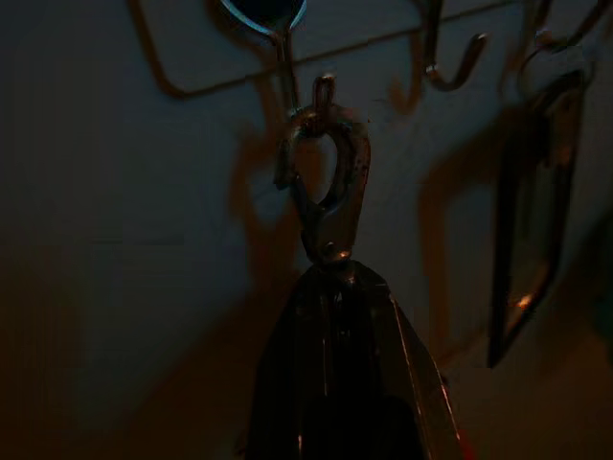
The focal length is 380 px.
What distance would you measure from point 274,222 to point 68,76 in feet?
0.18

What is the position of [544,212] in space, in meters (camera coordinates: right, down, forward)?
(0.095, -0.007, 0.151)

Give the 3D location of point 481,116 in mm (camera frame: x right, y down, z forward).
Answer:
(55, -36, 120)

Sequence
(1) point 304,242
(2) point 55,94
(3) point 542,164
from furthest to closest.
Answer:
1. (3) point 542,164
2. (1) point 304,242
3. (2) point 55,94

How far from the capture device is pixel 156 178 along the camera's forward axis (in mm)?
85

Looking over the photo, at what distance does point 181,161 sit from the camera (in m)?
0.09

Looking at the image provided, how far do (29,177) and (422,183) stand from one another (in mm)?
103

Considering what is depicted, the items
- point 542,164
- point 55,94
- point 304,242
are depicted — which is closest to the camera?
point 55,94

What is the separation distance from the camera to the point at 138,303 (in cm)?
9.6

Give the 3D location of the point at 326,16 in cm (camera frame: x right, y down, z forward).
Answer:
(0.4, -4.7, 8.4)

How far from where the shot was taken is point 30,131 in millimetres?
72

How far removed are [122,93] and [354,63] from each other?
53 mm

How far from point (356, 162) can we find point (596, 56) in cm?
10.6

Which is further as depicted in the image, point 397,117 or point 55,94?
point 397,117

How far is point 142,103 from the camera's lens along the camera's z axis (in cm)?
7.7

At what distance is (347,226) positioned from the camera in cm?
9.3

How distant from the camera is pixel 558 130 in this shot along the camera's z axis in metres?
0.13

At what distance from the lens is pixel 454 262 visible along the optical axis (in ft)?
0.47

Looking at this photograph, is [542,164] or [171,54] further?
[542,164]

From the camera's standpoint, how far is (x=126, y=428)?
0.362 ft

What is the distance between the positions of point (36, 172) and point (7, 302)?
30 millimetres

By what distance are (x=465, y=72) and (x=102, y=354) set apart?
0.12m

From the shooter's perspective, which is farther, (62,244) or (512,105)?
(512,105)
